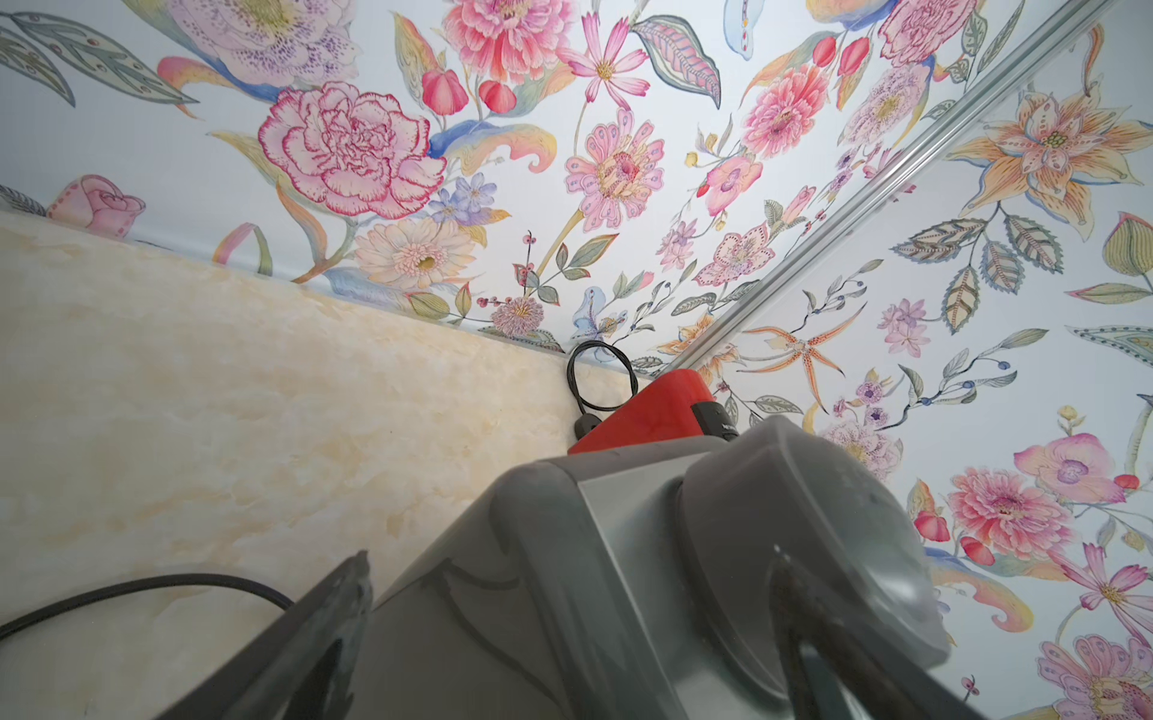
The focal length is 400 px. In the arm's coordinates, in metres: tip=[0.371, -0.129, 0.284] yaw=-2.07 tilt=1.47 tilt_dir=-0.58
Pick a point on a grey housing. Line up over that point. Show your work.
Grey housing: pixel (562, 593)
Where the gripper would land: (548, 596)
Offset right in the image ≈ 0.003 m
Offset up in the image ≈ 0.001 m
Image right, in the arm's axes = (cos(yaw), sin(yaw)) = (cos(-2.07), sin(-2.07)) = (-0.479, -0.878)
Image up, in the arm's axes = (-sin(yaw), cos(yaw)) = (0.878, -0.479)
Move = offset right * image right + offset up * image up = 0.003 * (-0.479, -0.878) + 0.001 * (0.878, -0.479) = (-0.001, -0.003) m
Target = tip + move = (0.371, -0.129) + (-0.001, -0.003) = (0.370, -0.132) m
Distance to move = sqrt((-0.001)^2 + (-0.003)^2) = 0.003 m
Lined up before the move (within 0.02 m)? 0.003 < 0.02, so yes
